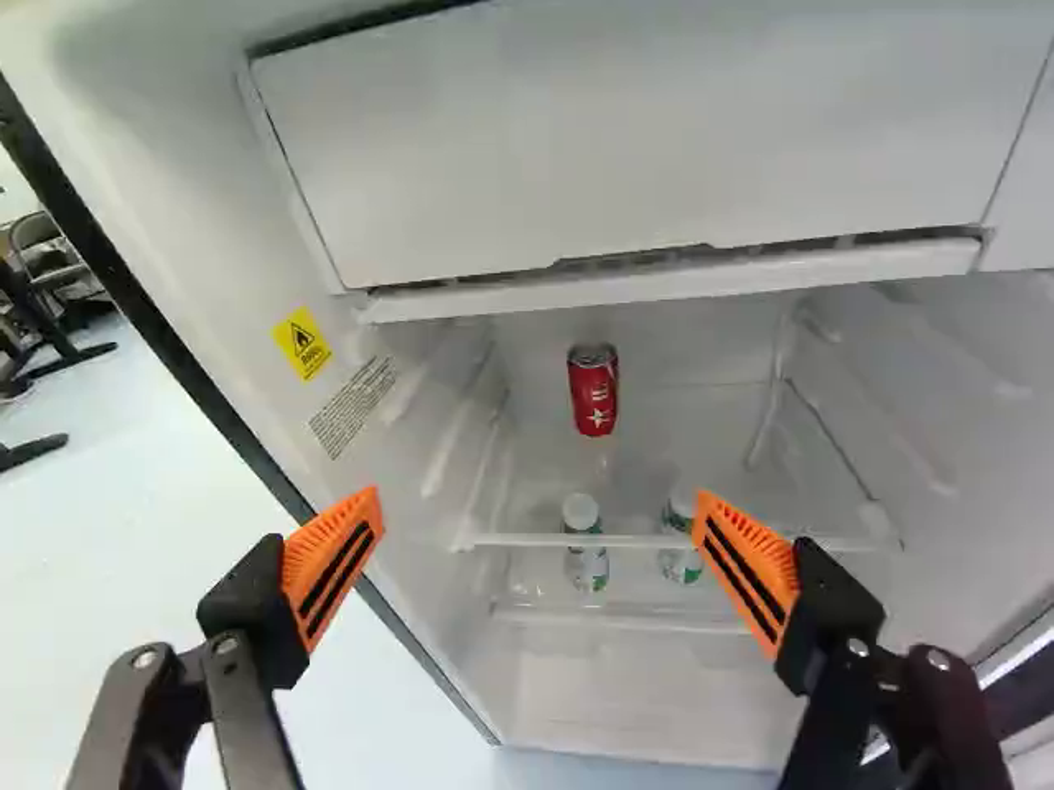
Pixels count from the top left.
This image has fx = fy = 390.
Question: whats closer to the camera the dark print block or the red can
Use a full sentence.
Answer: The dark print block and the red can differ in depth, and the closer of them is the dark print block.

Question: whats closer to the camera the fridge or the yellow warning label
Use a full sentence.
Answer: The fridge and the yellow warning label differ in depth, and the closer of them is the fridge.

Question: What's the span of the red can along its longest direction? Use a full sentence.
Answer: The maximum extent of the red can is roughly 10.7 cm.

Question: Say how far the fridge is from the dark print block. Use a full sentence.
Answer: The dark print block lies at a distance from the fridge of about 12.5 cm.

Question: Determine the length of the yellow warning label. Use a full sentence.
Answer: A ruler laid along the yellow warning label would read about 3.2 cm.

Question: Before the grasp: does the red can fit within a 10 cm grip aperture? Answer yes or no.
Answer: yes

Question: How much jaw opening does the yellow warning label require? Use a full sentence.
Answer: Edge to edge, the yellow warning label spans 2.3 cm.

Question: Could you work out the distance between the red can and the yellow warning label? Use a full sentence.
Answer: Measured in 3D, the distance from the red can to the yellow warning label is 29.0 cm.

